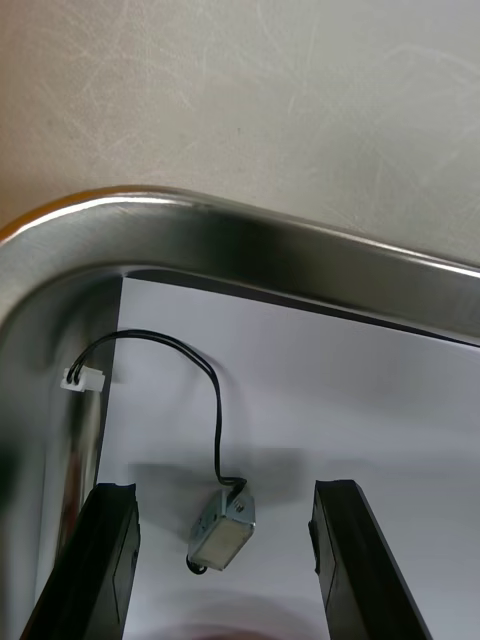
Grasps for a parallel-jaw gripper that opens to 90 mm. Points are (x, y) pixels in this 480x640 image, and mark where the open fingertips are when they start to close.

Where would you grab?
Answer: [[163, 508], [263, 553]]

